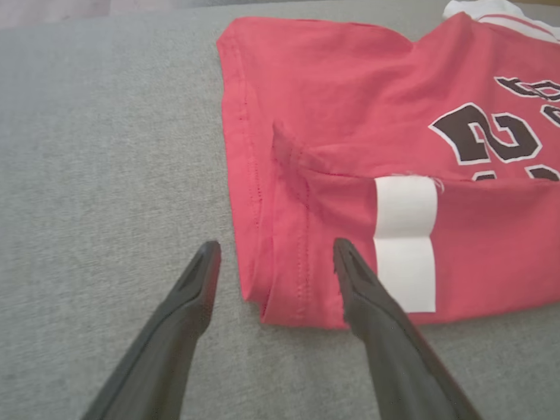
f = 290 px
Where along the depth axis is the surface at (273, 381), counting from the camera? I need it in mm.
It's 117mm away.
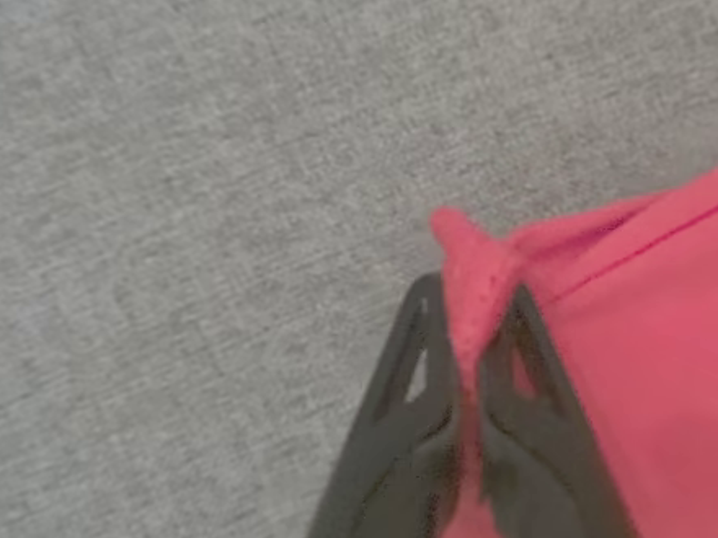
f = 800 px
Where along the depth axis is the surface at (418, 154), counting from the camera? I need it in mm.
It's 117mm away.
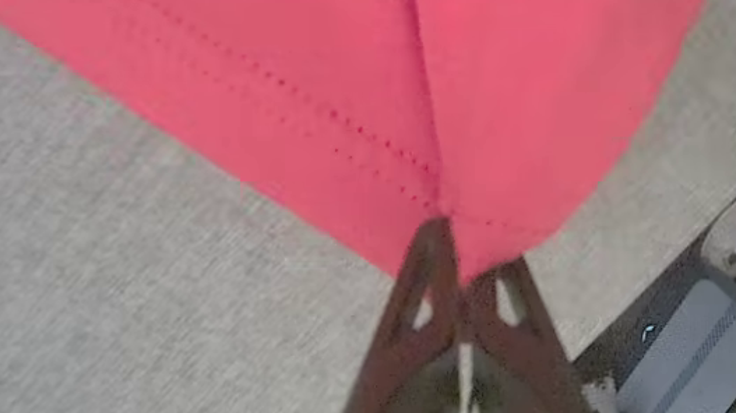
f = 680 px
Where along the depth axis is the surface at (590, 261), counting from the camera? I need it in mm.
It's 190mm away.
